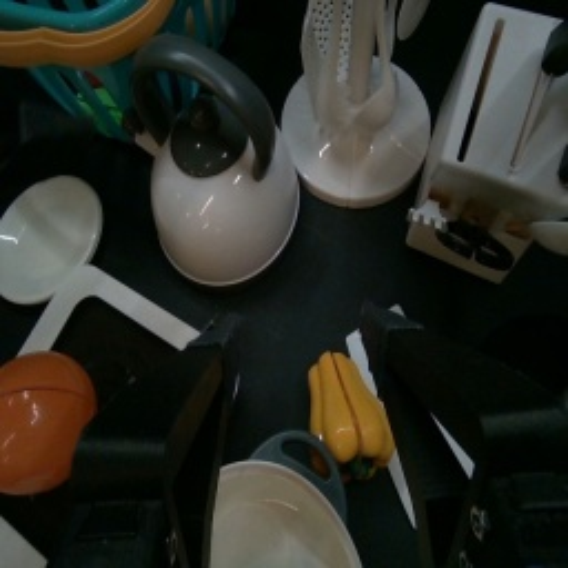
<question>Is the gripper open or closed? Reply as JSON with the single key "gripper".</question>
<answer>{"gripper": "open"}</answer>
<question>distance the point seen at [340, 411] and the spot at [87, 205]
[mm]</question>
<answer>249</answer>
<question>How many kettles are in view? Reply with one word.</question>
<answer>One</answer>
<question>Which is nearer to us in this shot, the spot at [520, 442] or the spot at [18, 262]?</question>
<answer>spot at [520, 442]</answer>
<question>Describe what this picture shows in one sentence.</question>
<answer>A black two-fingered gripper reaches over a dark surface holding toy-like kitchen items, including a white kettle with a dark handle, a yellow pepper, a white utensil stand and a toaster-like white box.</answer>
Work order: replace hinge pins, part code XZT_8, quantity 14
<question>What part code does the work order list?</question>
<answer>Part code XZT_8</answer>
<question>Which one is less deep in the scene, the spot at [65, 125] or the point seen at [340, 411]?</question>
<answer>point seen at [340, 411]</answer>
